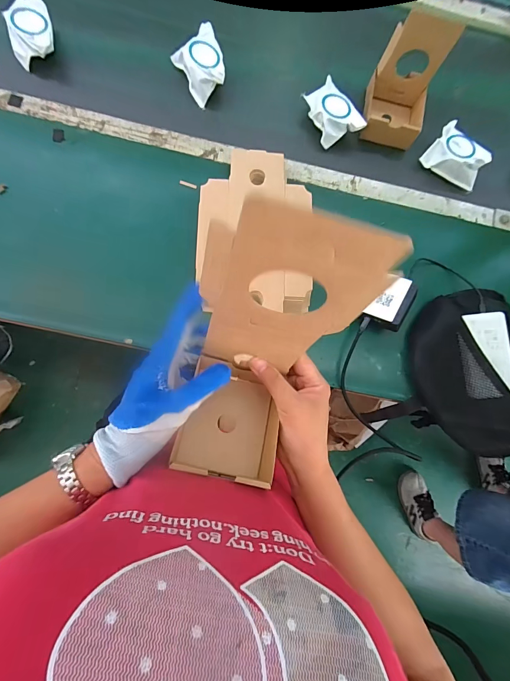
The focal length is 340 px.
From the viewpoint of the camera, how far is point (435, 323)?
1.834ft

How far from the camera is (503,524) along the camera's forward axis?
85.1 cm

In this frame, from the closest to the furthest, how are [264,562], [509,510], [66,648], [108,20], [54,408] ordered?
1. [66,648]
2. [264,562]
3. [108,20]
4. [509,510]
5. [54,408]

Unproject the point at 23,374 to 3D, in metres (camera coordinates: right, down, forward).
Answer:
(-0.849, 0.126, 1.242)

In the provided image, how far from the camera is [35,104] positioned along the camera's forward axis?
1.923ft

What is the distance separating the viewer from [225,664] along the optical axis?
0.164m

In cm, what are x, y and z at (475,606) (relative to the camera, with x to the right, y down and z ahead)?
(80.3, 96.9, 122.5)

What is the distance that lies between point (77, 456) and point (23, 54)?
2.312 feet

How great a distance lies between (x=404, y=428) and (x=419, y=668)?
47.70 inches

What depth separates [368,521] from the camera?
4.222ft

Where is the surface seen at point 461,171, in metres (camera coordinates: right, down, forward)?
(0.382, -0.312, 0.617)

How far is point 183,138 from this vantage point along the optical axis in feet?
1.966

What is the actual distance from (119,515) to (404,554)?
4.533 ft

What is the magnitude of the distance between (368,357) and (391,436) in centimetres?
99.6

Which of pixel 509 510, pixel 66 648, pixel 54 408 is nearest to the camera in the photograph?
pixel 66 648

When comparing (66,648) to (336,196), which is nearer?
(66,648)

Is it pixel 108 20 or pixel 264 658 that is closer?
pixel 264 658

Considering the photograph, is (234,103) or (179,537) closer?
(179,537)

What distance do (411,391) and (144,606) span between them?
0.503 metres

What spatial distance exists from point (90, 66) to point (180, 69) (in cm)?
16.6

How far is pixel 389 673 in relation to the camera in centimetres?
18.1

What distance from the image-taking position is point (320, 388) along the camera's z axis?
34.9 centimetres

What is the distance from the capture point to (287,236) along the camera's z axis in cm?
18.1
